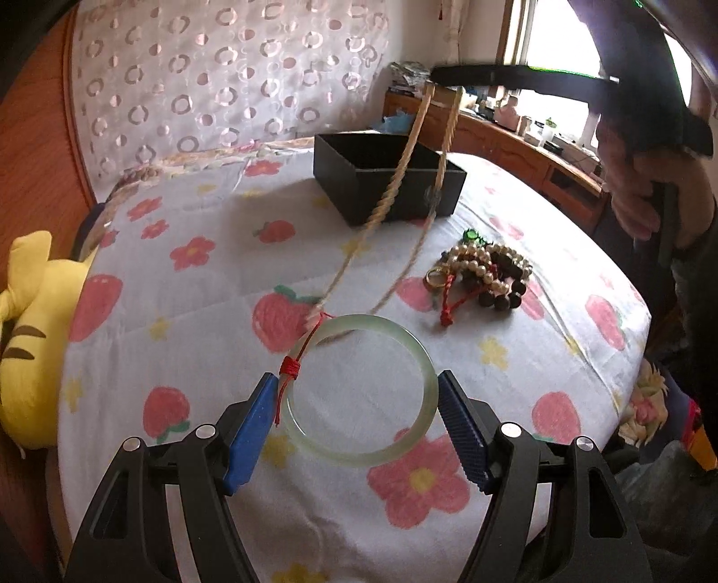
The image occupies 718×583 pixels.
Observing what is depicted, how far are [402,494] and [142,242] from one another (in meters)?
0.307

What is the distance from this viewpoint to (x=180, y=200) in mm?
269

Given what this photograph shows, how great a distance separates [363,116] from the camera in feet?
6.168

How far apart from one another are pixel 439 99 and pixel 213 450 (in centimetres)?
209.2

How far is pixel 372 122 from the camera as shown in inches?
77.03

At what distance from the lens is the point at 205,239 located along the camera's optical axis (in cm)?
22.2

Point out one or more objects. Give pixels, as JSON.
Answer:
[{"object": "pale green jade bangle", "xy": [359, 390]}, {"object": "cream pearl necklace", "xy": [395, 188]}, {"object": "red cord", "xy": [293, 363]}]

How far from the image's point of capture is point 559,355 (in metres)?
0.177

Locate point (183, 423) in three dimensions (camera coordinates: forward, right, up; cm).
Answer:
(12.0, -9.6, -6.5)

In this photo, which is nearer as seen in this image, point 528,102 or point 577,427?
point 577,427

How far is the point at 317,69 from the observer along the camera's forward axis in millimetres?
1450

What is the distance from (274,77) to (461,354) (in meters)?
2.135

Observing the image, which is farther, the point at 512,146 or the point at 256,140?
the point at 256,140

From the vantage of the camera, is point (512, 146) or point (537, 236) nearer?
point (537, 236)

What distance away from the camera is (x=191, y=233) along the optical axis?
225 mm

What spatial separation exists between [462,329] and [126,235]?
13.66 inches

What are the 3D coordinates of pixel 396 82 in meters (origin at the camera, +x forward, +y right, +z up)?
(1.704, 0.315, 1.827)

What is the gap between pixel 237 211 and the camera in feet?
0.832
